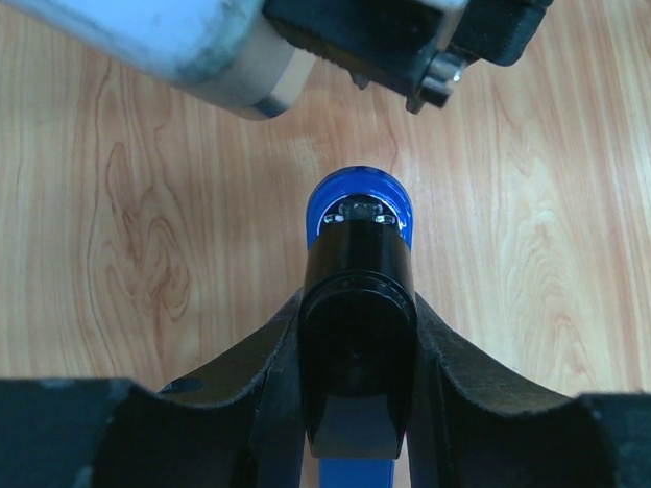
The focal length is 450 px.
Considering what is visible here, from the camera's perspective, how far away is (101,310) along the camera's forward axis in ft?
0.66

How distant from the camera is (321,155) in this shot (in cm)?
22.1

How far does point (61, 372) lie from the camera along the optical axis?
0.20 metres

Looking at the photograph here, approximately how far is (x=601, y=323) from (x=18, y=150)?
11.63 inches

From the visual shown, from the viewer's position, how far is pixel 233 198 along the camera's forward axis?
0.697 ft

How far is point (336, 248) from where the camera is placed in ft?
0.41

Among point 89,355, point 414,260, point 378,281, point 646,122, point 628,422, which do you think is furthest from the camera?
point 646,122

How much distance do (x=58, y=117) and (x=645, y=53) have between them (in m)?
0.32

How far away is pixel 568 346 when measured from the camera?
9.05 inches

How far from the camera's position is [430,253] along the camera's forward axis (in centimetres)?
22.4

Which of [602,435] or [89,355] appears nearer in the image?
[602,435]

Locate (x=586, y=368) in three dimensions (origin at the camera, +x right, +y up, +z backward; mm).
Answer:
(141, -67, -230)

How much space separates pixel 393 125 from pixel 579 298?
13.7 centimetres

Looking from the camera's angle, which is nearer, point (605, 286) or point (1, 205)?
point (1, 205)

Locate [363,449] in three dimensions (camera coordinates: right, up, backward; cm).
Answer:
(1.1, -5.9, -12.8)

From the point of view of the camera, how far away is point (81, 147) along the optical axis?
205mm

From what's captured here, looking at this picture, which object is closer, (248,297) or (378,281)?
(378,281)

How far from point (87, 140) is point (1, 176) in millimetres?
37

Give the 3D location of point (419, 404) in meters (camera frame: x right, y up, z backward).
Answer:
(0.023, -0.040, -0.110)

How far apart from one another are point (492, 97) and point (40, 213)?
225 millimetres

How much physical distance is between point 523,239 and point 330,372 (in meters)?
0.16

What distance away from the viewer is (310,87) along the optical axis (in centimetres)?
22.3

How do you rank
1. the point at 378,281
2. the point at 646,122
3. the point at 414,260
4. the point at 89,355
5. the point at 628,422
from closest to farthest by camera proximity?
the point at 628,422 < the point at 378,281 < the point at 89,355 < the point at 414,260 < the point at 646,122
